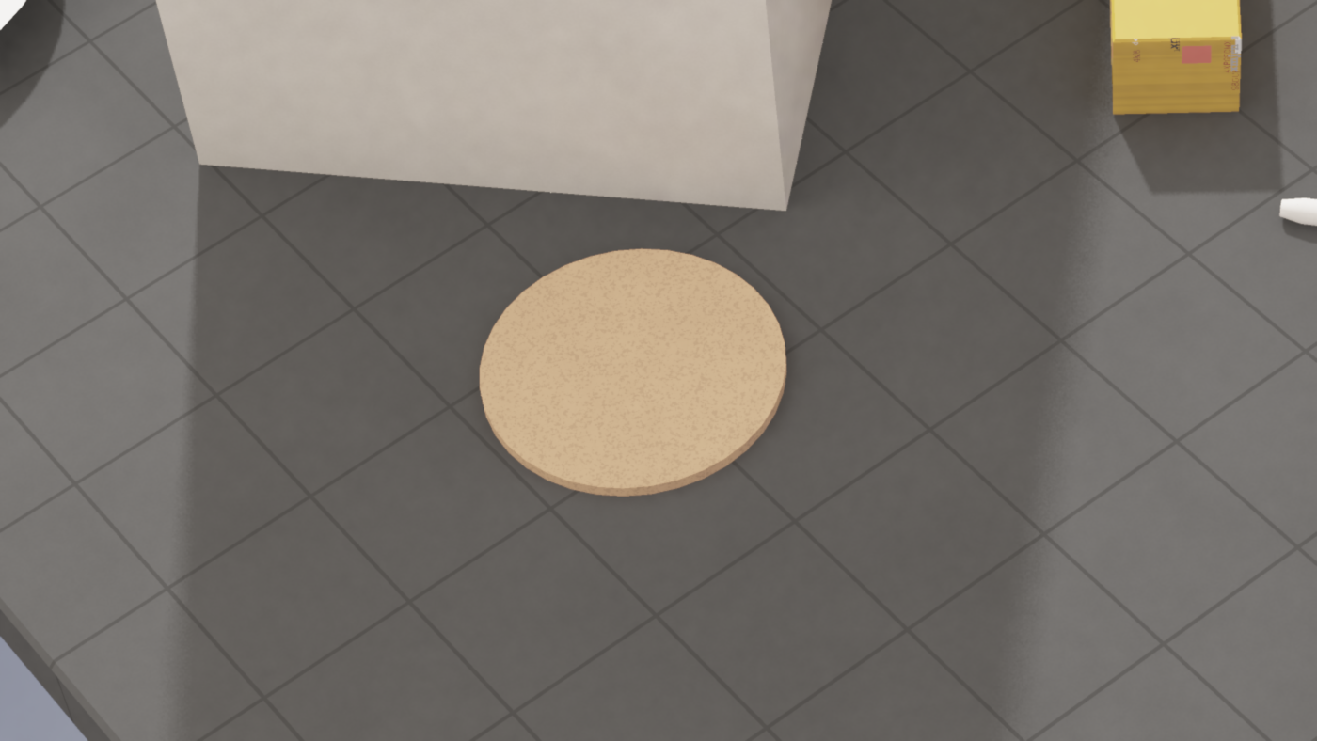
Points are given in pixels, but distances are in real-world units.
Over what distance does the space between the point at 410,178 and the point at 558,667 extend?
0.21 meters

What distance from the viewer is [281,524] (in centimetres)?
124.6

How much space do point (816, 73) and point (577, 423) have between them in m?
0.17

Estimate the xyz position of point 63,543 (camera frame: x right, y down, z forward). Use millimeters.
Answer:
(-186, 54, 1249)

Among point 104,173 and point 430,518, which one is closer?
point 430,518

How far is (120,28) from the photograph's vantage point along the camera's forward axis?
1.39 metres

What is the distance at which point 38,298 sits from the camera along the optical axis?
4.312 feet

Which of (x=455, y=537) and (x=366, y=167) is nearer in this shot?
(x=455, y=537)

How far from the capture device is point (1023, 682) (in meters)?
1.18

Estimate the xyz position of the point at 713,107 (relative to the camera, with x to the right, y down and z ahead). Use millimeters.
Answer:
(18, -84, 1276)

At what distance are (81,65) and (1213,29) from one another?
38.8 cm

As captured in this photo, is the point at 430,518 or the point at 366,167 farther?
the point at 366,167

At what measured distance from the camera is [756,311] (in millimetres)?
1278

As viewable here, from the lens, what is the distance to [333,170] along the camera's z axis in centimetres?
133.6

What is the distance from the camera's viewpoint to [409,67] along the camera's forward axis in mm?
1288

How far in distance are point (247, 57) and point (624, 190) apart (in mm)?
130

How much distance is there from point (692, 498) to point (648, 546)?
0.02 metres

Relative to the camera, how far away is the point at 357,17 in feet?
4.18

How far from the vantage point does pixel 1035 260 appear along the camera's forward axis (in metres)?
1.29

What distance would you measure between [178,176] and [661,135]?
6.71 inches

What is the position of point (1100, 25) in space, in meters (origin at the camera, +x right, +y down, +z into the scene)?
(0.149, -0.116, 1.349)
